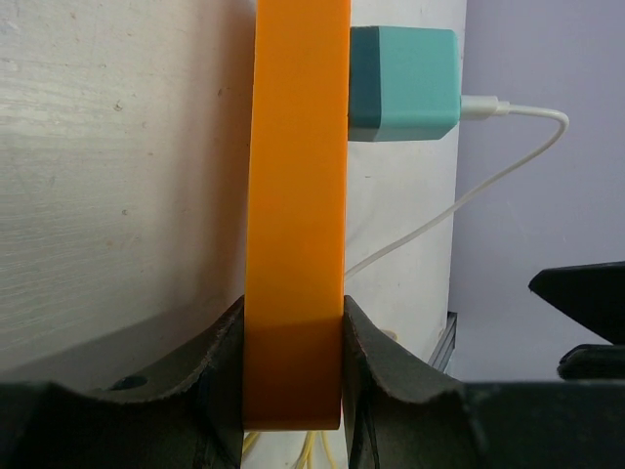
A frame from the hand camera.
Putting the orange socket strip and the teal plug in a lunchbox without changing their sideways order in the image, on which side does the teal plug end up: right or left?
Right.

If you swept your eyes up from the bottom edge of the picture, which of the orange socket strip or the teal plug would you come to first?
The orange socket strip.

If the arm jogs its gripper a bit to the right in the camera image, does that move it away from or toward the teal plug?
Toward.

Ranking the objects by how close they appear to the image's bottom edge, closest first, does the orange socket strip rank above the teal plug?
Yes.

